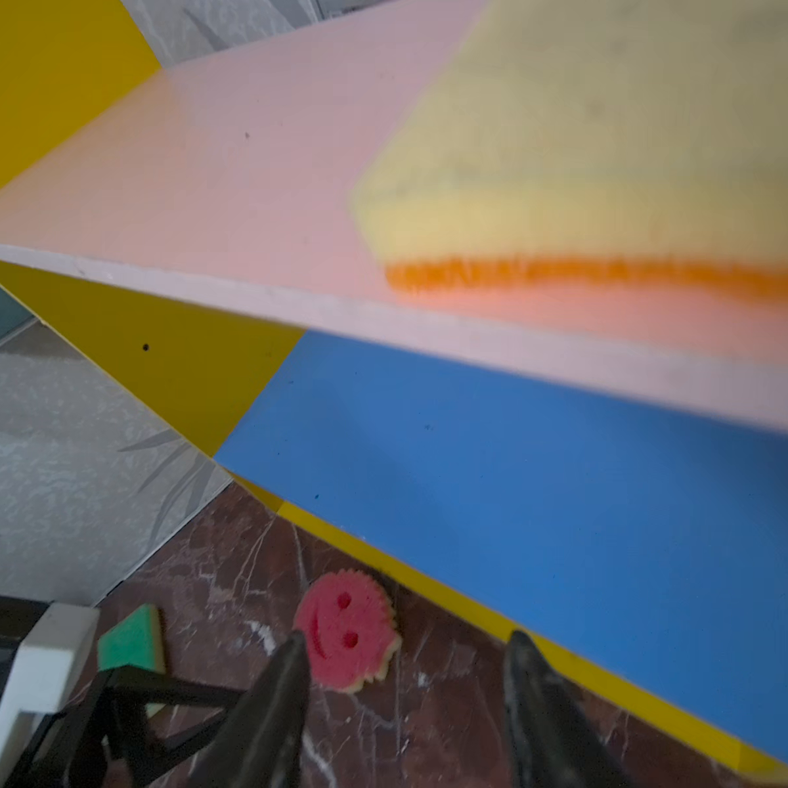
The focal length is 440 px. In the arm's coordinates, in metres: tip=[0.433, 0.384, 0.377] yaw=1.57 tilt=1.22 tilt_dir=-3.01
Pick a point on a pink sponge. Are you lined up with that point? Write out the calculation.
Pink sponge: at (345, 616)
Where the gripper would land, going straight down: (530, 751)
Error right in the image ≈ -0.172 m
Error up in the image ≈ 0.114 m
Image right, in the arm's axes = (cos(yaw), sin(yaw)) = (cos(1.57), sin(1.57)) = (0.001, 1.000)
Image up, in the arm's axes = (-sin(yaw), cos(yaw)) = (-1.000, 0.001)
Move = error right × image right + error up × image up = -0.172 × (0.001, 1.000) + 0.114 × (-1.000, 0.001) = (-0.114, -0.172) m
Target = tip + move = (0.433, 0.384) + (-0.114, -0.172) = (0.319, 0.212) m
Length of the move = √((-0.114)² + (-0.172)²) = 0.206 m
Lined up (within 0.02 m)? 0.206 ≥ 0.02, so no
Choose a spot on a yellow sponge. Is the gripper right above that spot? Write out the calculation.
Yellow sponge: at (629, 140)
Where the gripper would land, going straight down: (530, 751)
Error right in the image ≈ 0.059 m
Error up in the image ≈ 0.042 m
Image right, in the arm's axes = (cos(yaw), sin(yaw)) = (cos(1.57), sin(1.57)) = (0.001, 1.000)
Image up, in the arm's axes = (-sin(yaw), cos(yaw)) = (-1.000, 0.001)
Move = error right × image right + error up × image up = 0.059 × (0.001, 1.000) + 0.042 × (-1.000, 0.001) = (-0.042, 0.059) m
Target = tip + move = (0.433, 0.384) + (-0.042, 0.059) = (0.391, 0.443) m
Length of the move = √((-0.042)² + 0.059²) = 0.072 m
Lined up (within 0.02 m)? 0.072 ≥ 0.02, so no
